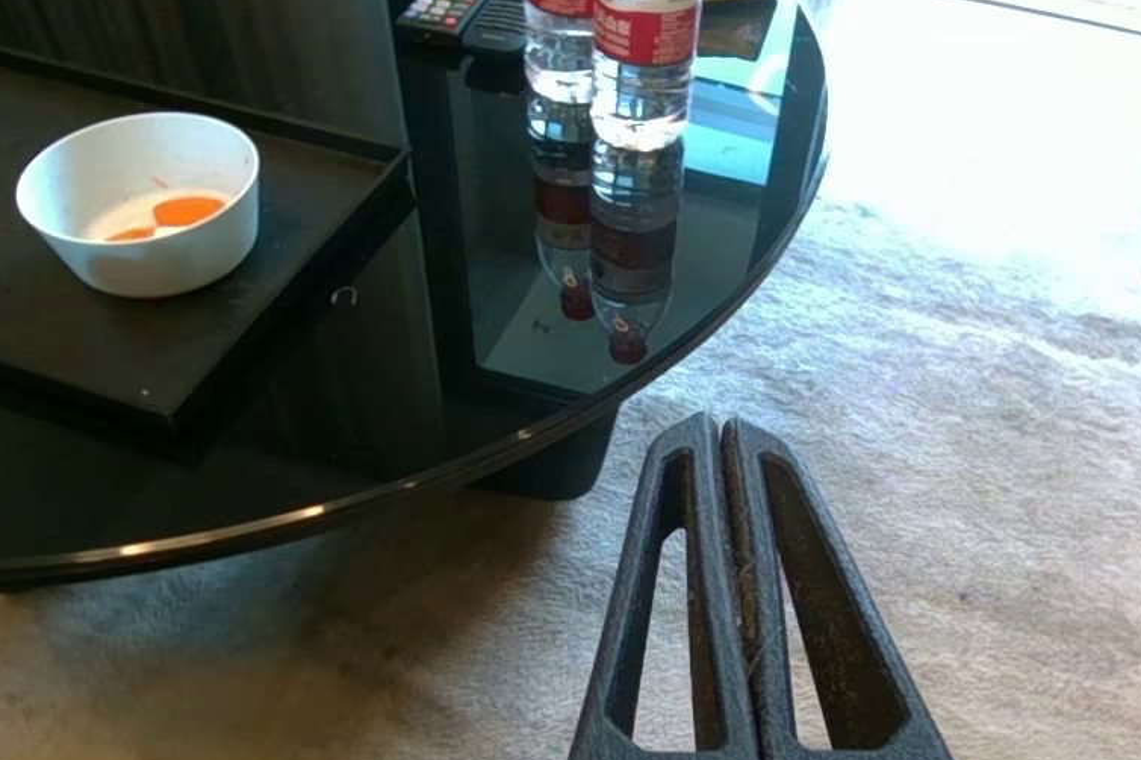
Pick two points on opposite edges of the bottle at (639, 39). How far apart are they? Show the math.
Actual size ≈ 6.0 cm
Endpoints: (595, 37), (695, 43)
Apparent size = √((695 − 595)² + (43 − 37)²) = 100 px
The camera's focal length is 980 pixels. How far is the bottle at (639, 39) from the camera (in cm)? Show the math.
Distance = focal length × actual size / apparent size = 980 × 6.0 / 100 = 58.8 cm
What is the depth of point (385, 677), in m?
0.857
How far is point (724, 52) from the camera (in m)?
0.726
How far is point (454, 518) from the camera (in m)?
0.972
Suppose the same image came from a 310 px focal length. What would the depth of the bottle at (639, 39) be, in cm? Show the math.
Distance = focal length × actual size / apparent size = 310 × 6.0 / 100 = 18.6 cm
